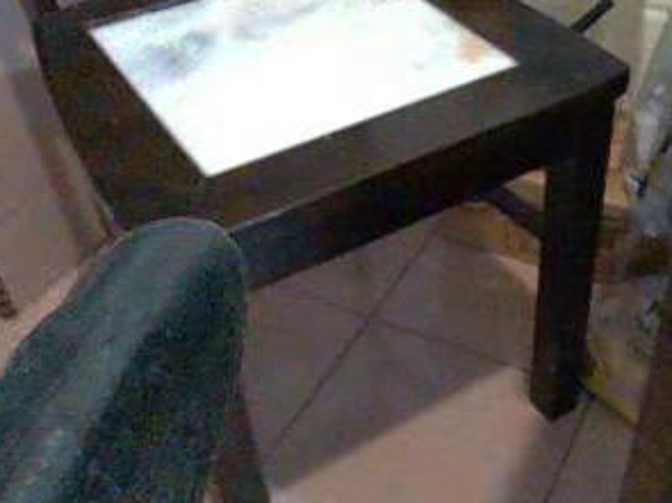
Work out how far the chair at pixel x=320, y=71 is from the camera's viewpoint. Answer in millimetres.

731 millimetres

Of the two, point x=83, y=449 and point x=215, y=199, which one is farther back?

Point x=215, y=199

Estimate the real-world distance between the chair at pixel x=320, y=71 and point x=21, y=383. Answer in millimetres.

676 millimetres

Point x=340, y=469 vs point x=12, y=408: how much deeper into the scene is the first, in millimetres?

855 millimetres

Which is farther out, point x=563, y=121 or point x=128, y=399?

Point x=563, y=121

